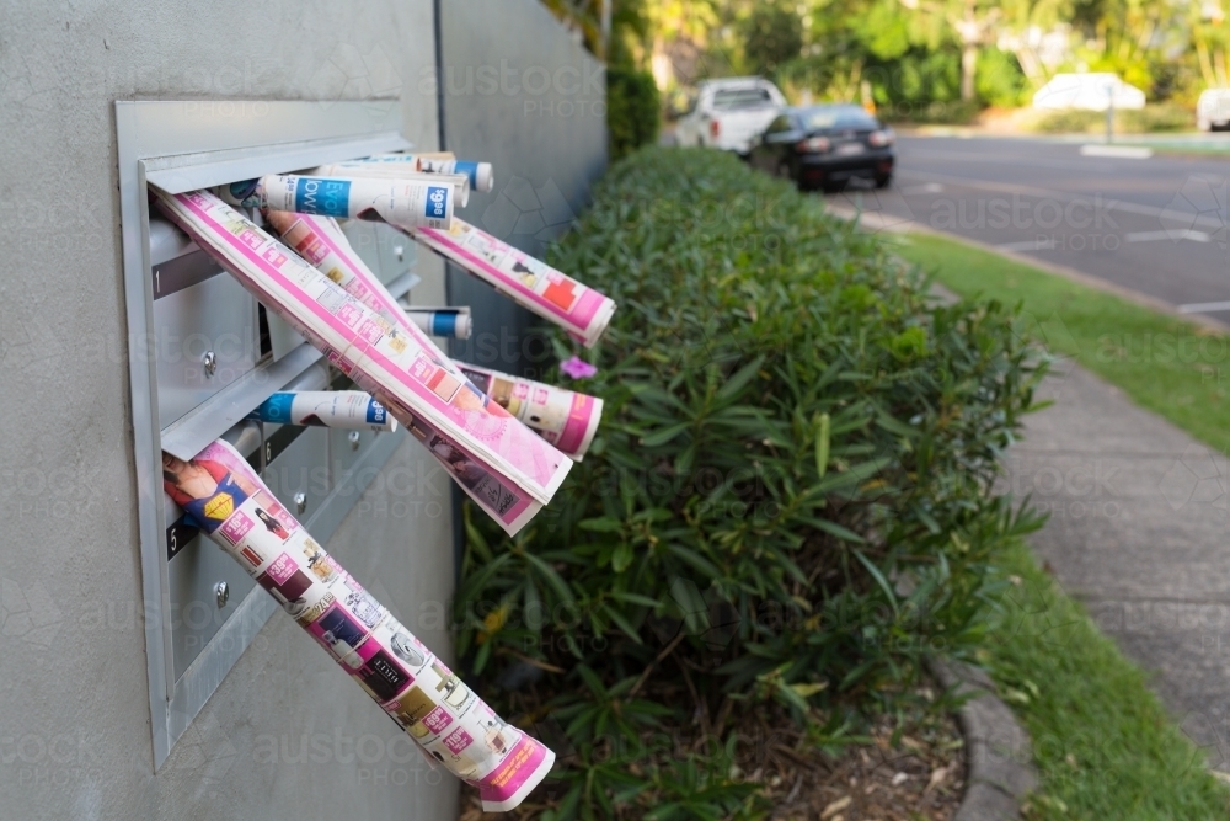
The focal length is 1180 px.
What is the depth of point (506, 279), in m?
1.51
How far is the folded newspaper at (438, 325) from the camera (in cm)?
166.3
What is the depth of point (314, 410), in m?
1.23
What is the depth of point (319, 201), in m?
1.16
